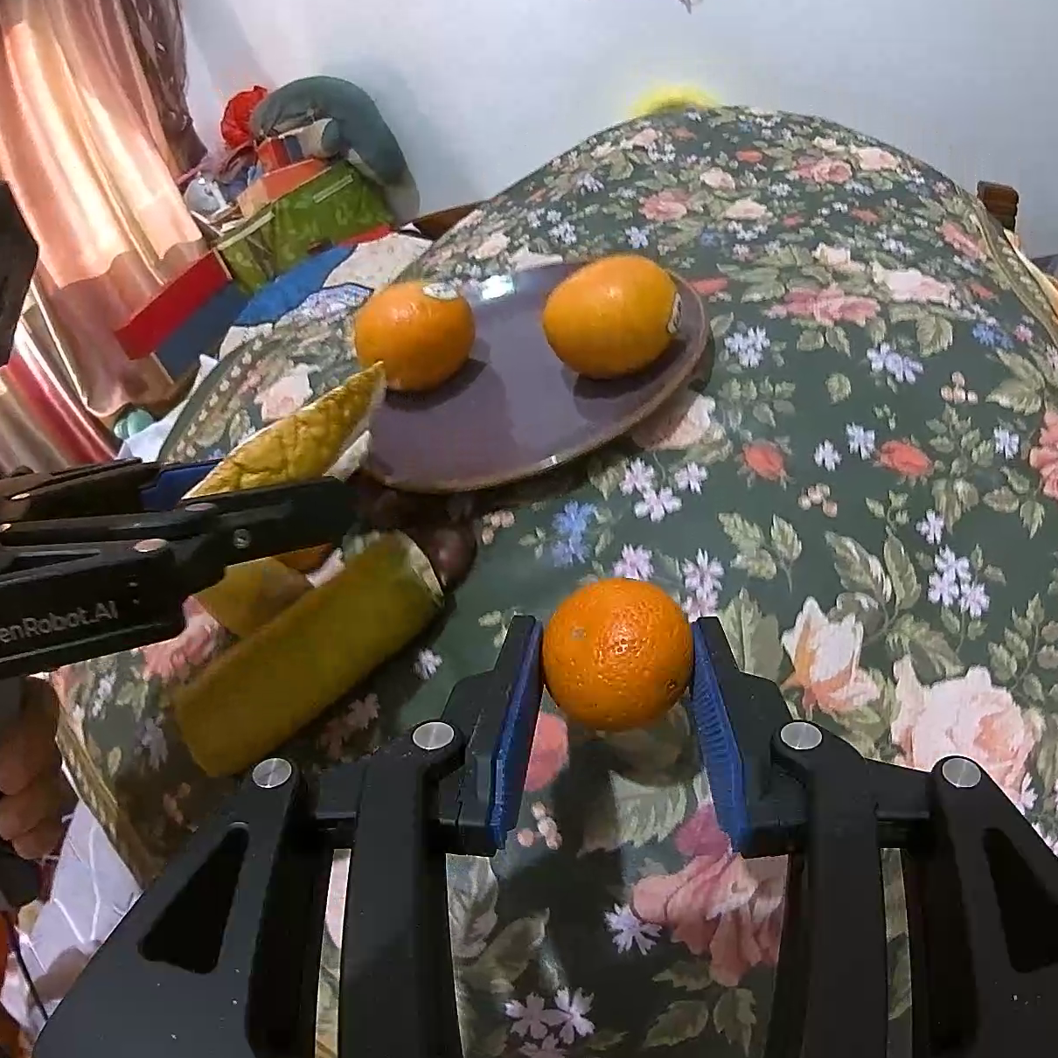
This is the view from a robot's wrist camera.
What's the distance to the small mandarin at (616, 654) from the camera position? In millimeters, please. Estimated at 101 millimeters.
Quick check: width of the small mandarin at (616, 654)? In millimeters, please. I'd estimate 31 millimeters.
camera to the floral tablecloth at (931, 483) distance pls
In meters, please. Close to 0.189 meters.
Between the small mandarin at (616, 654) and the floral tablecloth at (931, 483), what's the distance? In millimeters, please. Roughly 158 millimeters in a straight line.
